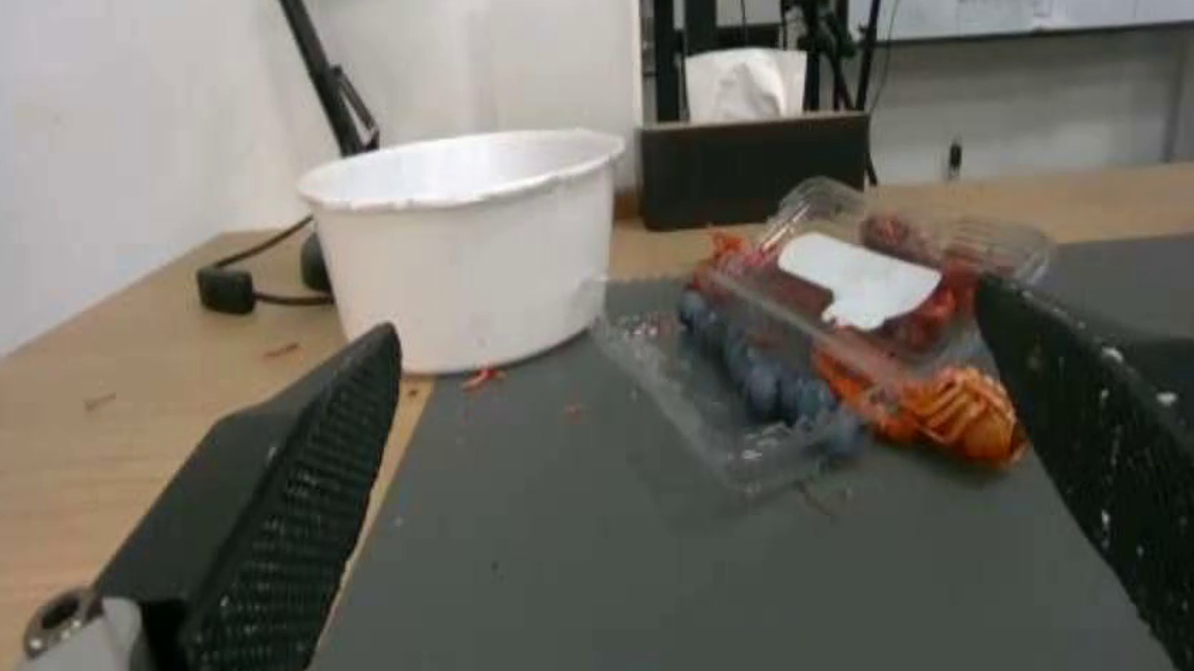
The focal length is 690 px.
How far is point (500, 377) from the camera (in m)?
0.43
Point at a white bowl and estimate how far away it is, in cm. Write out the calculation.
Location: (468, 242)
Edges: (331, 271), (610, 233)
Span in the image = sqrt((610 - 331)^2 + (271 - 233)^2) = 282 px
Actual span ≈ 18.1 cm
Distance = focal length * actual span / span in the image = 690 * 18.1 / 282 = 44.3 cm
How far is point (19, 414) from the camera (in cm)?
43.7
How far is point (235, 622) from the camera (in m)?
0.07
